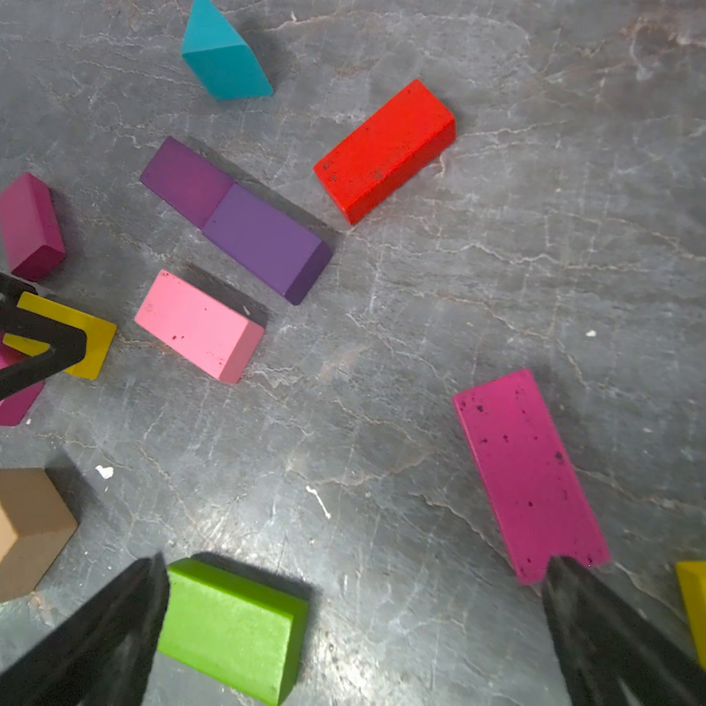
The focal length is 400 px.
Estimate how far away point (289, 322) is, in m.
0.187
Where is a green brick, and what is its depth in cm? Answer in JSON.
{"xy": [230, 630], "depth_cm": 15.1}
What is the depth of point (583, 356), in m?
0.148
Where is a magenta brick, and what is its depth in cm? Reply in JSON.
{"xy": [526, 477], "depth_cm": 13.1}
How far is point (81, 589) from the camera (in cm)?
19.0
